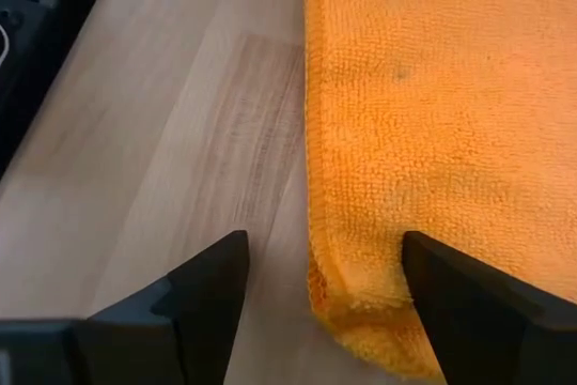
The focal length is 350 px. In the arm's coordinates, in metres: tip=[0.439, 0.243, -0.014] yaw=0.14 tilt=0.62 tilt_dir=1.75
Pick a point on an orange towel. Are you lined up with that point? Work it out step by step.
Orange towel: at (474, 94)
Spot straight below the gripper: (334, 252)
Error right in the picture: about 0.053 m
Error up in the picture: about 0.057 m
Picture right, in the arm's axes = (cos(yaw), sin(yaw)) = (cos(0.14), sin(0.14)) = (0.990, 0.140)
Picture up, in the arm's axes = (-sin(yaw), cos(yaw)) = (-0.140, 0.990)
Move = error right * picture right + error up * picture up = 0.053 * (0.990, 0.140) + 0.057 * (-0.140, 0.990) = (0.044, 0.064) m
Goal = tip + move = (0.439, 0.243) + (0.044, 0.064) = (0.483, 0.307) m
Distance to move = sqrt(0.044^2 + 0.064^2) = 0.078 m
Lined up (within 0.02 m)? 0.078 >= 0.02, so no
